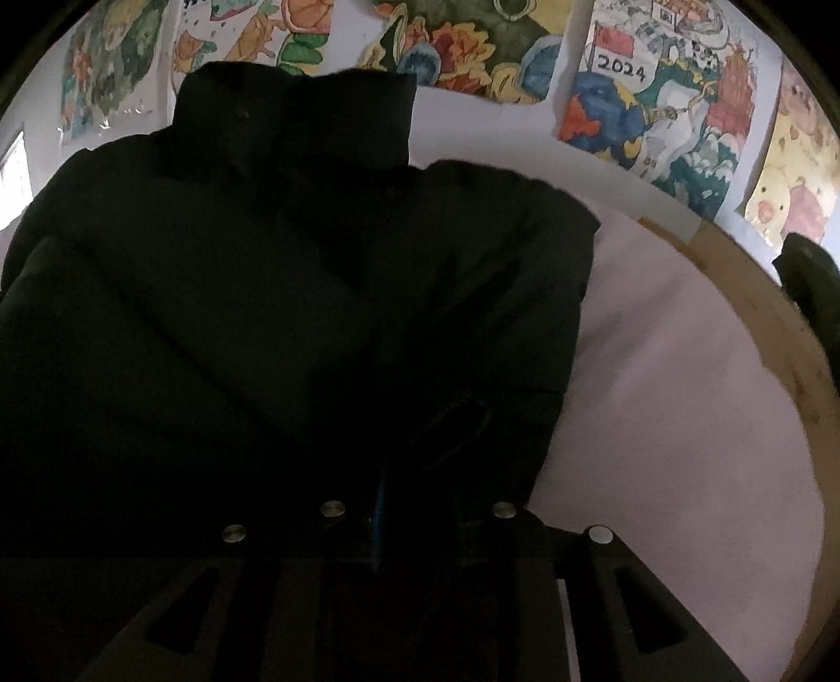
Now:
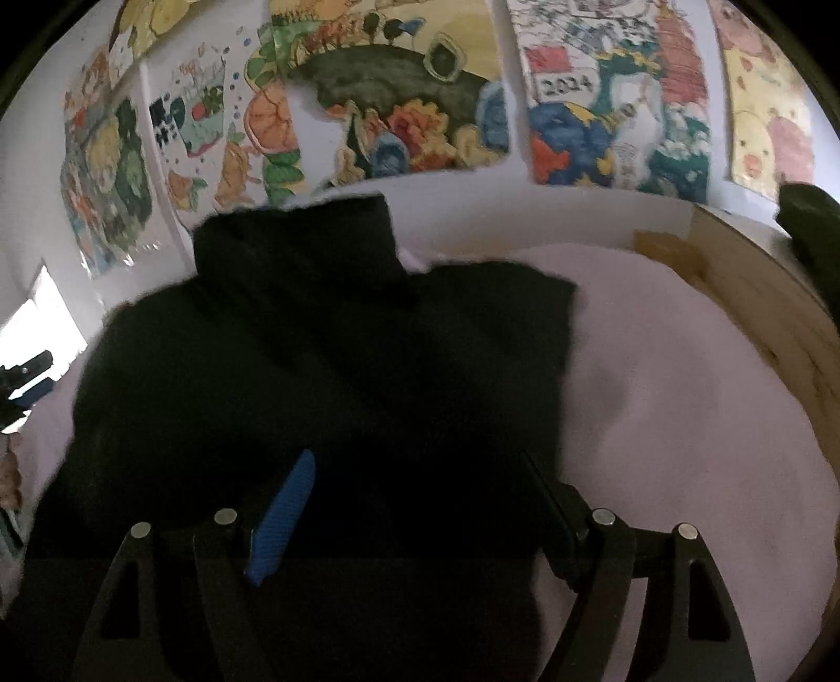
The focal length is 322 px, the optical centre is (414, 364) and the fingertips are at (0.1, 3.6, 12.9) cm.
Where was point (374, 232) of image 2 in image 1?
[391, 106]
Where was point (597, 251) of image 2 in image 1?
[614, 212]
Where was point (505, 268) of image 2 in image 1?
[528, 181]
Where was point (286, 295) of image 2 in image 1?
[268, 148]
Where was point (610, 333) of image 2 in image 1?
[620, 286]
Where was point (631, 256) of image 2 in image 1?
[645, 230]
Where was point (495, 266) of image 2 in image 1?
[516, 177]
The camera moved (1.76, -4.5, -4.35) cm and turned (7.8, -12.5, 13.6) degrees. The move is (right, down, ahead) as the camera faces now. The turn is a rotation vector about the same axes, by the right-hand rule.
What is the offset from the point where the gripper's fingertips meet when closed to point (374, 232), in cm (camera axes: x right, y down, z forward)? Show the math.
Same point in image 1: (391, 106)
Lens distortion: too large to triangulate
Estimated depth ≈ 24.2 cm
Right of the camera ≈ -3.2 cm
Down from the camera ≈ -10.6 cm
Offset = (right, down, depth) − fingertips = (-3.2, -10.6, 24.2) − (0.1, 3.6, 12.9) = (-3.3, -14.2, 11.3) cm
Would closing now pinch that exact spot? no
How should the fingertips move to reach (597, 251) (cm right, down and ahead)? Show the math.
Same point in image 1: (614, 212)
Lens distortion: noticeable, but triangulation still works here
Corrected for the turn = (614, 212) rotated by (-7.8, 12.5, -13.6) degrees = (665, 189)
Parallax in x = 665 − 597 = 68 px
Pixels from centre = 665 − 414 = 251 px
Depth = (focal length × move right − pixels from centre × move ahead) ÷ parallax = (322 × 1.76 − 251 × (-4.35)) ÷ 68 = (566.72 − (-1091.85)) ÷ 68 = 1658.57 ÷ 68 = 24.4 cm
Right of the camera ≈ 16.6 cm
Down from the camera ≈ -10.3 cm
Offset = (right, down, depth) − fingertips = (16.6, -10.3, 24.4) − (0.1, 3.6, 12.9) = (16.5, -13.9, 11.5) cm
Would closing now pinch that exact spot? no
